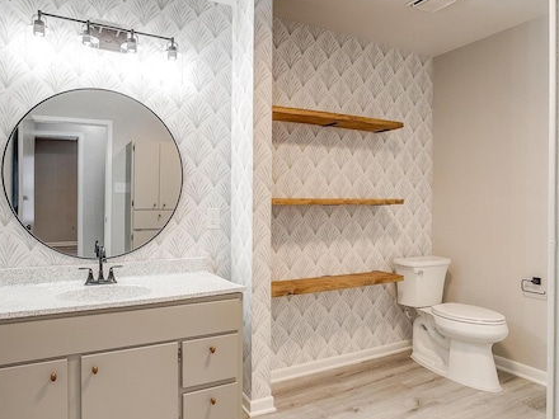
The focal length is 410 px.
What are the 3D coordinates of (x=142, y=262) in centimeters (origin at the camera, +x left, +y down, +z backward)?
(80, 31, -235)

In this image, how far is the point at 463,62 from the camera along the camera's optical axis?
11.4ft

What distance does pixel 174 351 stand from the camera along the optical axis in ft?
6.34

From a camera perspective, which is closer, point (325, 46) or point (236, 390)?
point (236, 390)

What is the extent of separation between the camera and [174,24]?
2.45m

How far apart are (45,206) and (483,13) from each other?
119 inches

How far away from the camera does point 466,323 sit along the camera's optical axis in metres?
2.83

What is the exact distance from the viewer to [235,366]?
212 cm

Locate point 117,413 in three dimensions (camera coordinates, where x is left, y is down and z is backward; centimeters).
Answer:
(73, 91, -179)

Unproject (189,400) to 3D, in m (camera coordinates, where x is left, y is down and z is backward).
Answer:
(0.44, 0.94, -1.98)

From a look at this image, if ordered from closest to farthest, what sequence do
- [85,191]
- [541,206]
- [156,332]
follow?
[156,332] < [85,191] < [541,206]

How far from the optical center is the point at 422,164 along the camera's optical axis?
3.64 metres

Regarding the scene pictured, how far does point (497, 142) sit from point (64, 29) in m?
3.02

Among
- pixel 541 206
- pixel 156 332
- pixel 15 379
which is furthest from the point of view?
pixel 541 206

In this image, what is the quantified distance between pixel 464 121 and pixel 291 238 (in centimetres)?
175

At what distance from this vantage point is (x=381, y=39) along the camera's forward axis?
3.28 metres

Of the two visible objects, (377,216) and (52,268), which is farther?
(377,216)

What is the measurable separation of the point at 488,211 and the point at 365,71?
1436 mm

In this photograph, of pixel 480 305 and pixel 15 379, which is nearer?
pixel 15 379

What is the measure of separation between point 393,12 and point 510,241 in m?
1.84

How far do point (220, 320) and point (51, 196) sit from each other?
1124mm

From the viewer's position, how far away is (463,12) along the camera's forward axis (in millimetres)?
2857

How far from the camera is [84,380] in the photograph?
1.72m
